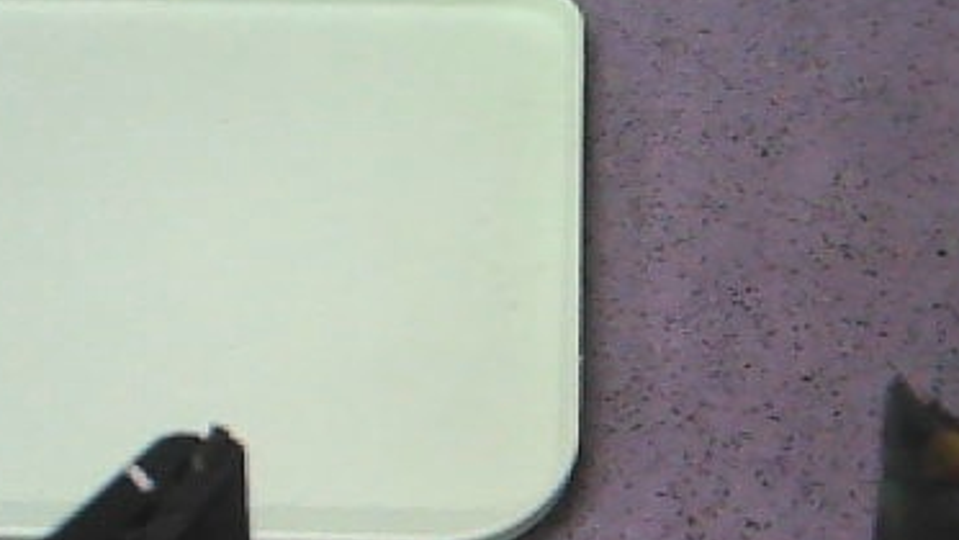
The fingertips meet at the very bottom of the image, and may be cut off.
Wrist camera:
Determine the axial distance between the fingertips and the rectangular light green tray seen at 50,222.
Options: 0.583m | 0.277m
0.277m
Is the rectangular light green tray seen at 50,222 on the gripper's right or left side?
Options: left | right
left
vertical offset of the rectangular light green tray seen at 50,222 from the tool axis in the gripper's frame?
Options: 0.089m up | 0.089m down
0.089m down
